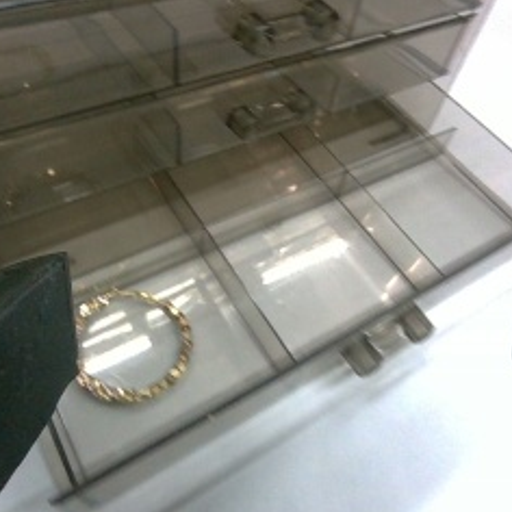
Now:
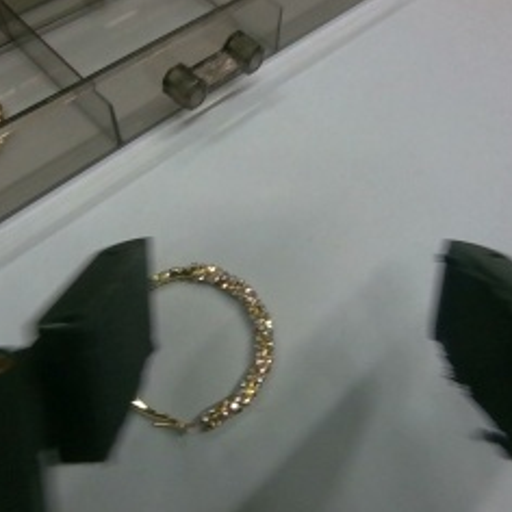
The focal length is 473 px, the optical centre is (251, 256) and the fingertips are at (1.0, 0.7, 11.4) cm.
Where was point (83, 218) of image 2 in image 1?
[254, 464]
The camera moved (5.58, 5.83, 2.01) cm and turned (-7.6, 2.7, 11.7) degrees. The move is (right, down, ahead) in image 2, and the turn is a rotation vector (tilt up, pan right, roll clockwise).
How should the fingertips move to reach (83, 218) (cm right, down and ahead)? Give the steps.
Match in image 1: (254, 464)
Lens distortion: small
With the camera's turn undone = (254, 464) rotated by (7.6, -2.7, -11.7) degrees = (266, 391)
Parallax in x = 266 − 83 = 183 px
Pixels from centre = 266 − 251 = 15 px
Depth = (focal length × move right − pixels from centre × move ahead) ÷ parallax = (473 × 5.58 − 15 × 2.01) ÷ 183 = (2639.34 − 30.15) ÷ 183 = 2609.19 ÷ 183 = 14.3 cm
Right of the camera = (x − centre x) × depth ÷ focal length = (83 − 251) × 14.3 ÷ 473 = -5.1 cm
Down from the camera = (y − centre y) × depth ÷ focal length = (218 − 256) × 14.3 ÷ 473 = -1.1 cm
From the fingertips = (right, down, depth) − fingertips = (-5.1, -1.1, 14.3) − (1.0, 0.7, 11.4) = (-6.1, -1.8, 2.9) cm
Between the fingers? no
